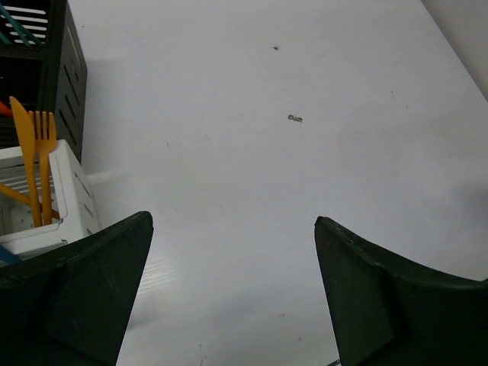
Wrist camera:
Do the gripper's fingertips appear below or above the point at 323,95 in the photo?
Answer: below
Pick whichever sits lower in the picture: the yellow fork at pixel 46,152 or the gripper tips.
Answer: the gripper tips
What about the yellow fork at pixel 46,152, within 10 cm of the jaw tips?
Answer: no
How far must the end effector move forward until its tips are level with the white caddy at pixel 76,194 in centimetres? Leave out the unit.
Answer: 9.1
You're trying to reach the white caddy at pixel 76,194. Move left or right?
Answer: left
